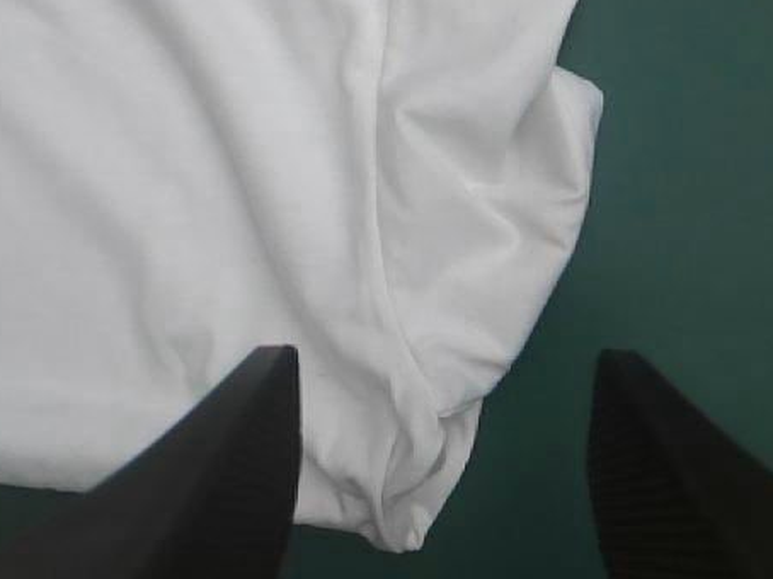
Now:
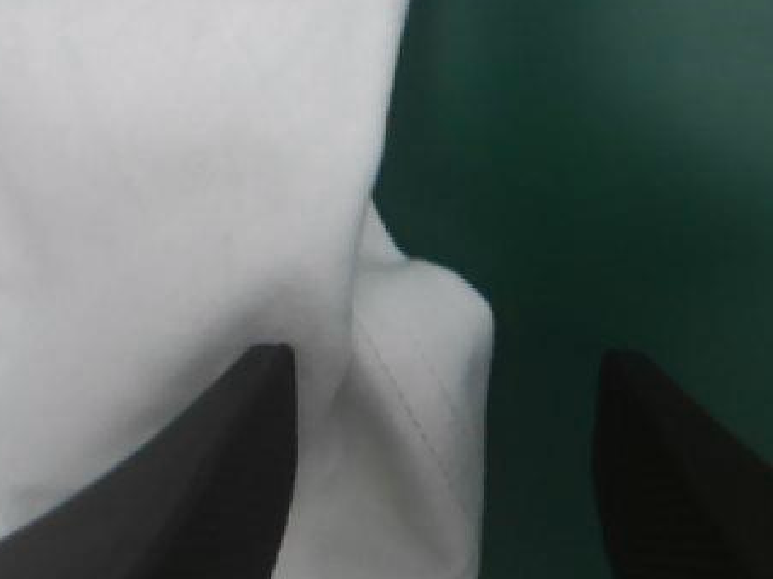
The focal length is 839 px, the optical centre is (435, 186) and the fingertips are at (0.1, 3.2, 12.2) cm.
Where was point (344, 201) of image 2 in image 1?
[559, 17]
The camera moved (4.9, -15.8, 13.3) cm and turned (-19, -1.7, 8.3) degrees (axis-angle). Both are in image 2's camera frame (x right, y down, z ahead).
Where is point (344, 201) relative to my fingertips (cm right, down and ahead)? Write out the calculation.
Same point in image 1: (559, 17)
Lens distortion: small
With the camera's turn undone = (559, 17) rotated by (19, 1.7, -8.3) degrees = (552, -329)
Parallax in y = -329 - 201 = -530 px
Pixels from centre = -329 - 186 = -515 px
Depth = (focal length · move down - pixels from centre · move ahead) / parallax = (839 · (-15.8) - (-515) · 13.3) / (-530) = (-13256.2 - (-6849.5)) / (-530) = -6406.7 / (-530) = 12.1 cm
Right of the camera = (x - centre x) · depth / focal length = (344 - 435) · 12.1 / 839 = -1.3 cm
Down from the camera = (y - centre y) · depth / focal length = (201 - 186) · 12.1 / 839 = 0.2 cm
Offset = (right, down, depth) - fingertips = (-1.3, 0.2, 12.1) - (0.1, 3.2, 12.2) = (-1.4, -3.0, -0.1) cm
Would the fingertips close on that exact spot? no
